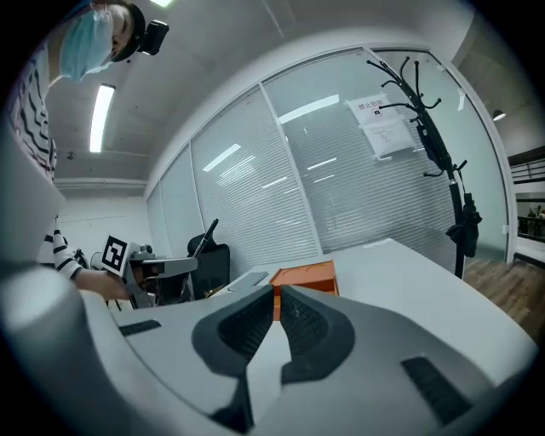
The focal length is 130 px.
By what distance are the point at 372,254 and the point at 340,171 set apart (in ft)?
1.746

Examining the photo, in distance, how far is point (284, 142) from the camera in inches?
33.83

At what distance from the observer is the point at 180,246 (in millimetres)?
1583

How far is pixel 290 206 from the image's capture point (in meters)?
0.904

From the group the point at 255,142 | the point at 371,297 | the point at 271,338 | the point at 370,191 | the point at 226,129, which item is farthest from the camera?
the point at 226,129

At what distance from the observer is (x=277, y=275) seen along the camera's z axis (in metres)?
0.527

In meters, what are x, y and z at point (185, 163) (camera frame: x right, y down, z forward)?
(-1.150, -0.753, 1.405)

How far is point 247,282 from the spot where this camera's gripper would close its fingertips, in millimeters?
676

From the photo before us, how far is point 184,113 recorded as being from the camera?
55.87 inches

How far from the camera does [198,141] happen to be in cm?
127.7

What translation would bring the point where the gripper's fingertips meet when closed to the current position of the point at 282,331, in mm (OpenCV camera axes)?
(30, 238, 170)

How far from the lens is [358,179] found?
2.320 ft

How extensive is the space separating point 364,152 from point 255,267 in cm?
114.5

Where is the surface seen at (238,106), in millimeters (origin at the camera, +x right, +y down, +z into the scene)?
(-356, -1155, 1017)

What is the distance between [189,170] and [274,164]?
115.4 centimetres

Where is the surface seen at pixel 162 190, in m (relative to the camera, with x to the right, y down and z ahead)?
(-1.874, -0.514, 1.745)

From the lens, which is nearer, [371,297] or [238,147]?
[371,297]

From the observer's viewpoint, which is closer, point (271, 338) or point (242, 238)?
point (271, 338)

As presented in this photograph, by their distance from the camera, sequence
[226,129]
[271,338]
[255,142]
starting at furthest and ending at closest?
1. [226,129]
2. [255,142]
3. [271,338]

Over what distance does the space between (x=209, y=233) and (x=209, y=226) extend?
1.170 meters

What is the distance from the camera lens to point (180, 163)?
4.783 ft

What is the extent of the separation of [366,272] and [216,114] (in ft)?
6.032

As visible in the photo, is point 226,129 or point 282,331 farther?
point 226,129

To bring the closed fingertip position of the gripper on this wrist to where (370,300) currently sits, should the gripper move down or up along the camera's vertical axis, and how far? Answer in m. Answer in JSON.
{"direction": "down", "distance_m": 0.170}

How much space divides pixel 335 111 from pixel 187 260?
1.152 m

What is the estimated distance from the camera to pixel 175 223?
1588mm

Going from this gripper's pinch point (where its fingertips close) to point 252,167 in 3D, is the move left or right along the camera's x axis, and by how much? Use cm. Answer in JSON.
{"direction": "left", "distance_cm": 16.5}
